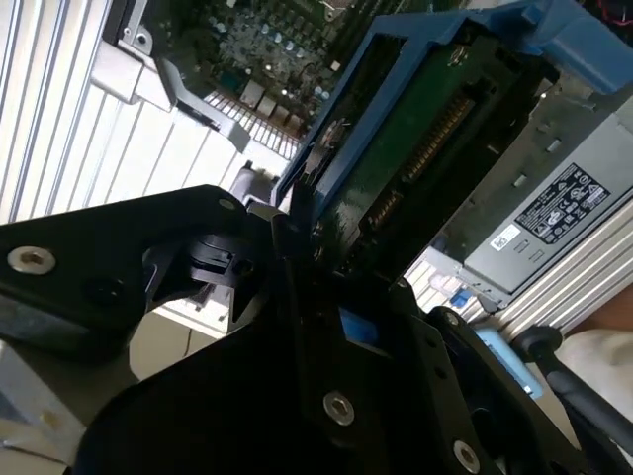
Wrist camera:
How far is it from pixel (83, 138) over to pixel (60, 136)?
(A) 0.053 m (B) 0.028 m
Answer: (B)
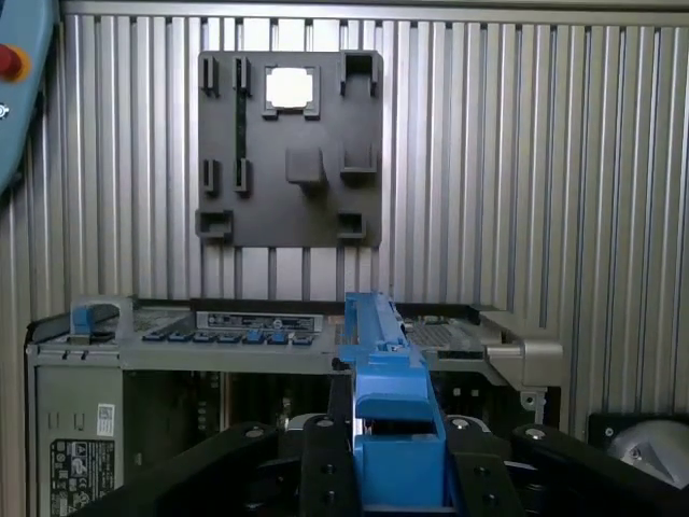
How far is it from pixel (299, 287) over to pixel (79, 147)?
(A) 0.140 m (B) 0.295 m
Answer: (B)
